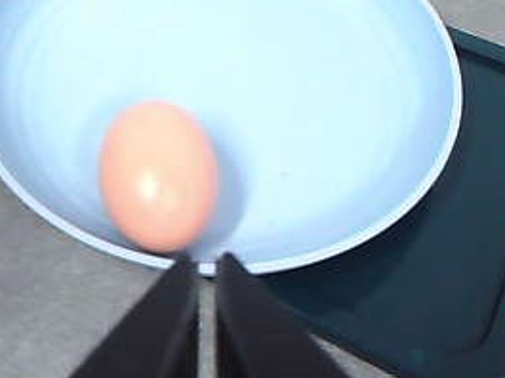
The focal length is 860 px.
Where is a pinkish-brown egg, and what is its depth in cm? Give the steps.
Position in the image: (159, 174)
Opposite edges: (159, 102), (159, 252)
Apparent size = 252 - 102 = 150 px
Real size: about 5.4 cm
Distance from the camera = focal length * real size / apparent size = 860 * 5.4 / 150 = 31.0 cm
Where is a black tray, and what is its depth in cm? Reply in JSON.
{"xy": [492, 247], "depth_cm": 33.1}
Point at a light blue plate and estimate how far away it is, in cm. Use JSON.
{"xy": [340, 37], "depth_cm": 38.8}
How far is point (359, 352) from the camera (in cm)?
30.3
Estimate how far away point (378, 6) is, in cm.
38.9
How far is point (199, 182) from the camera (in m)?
0.301
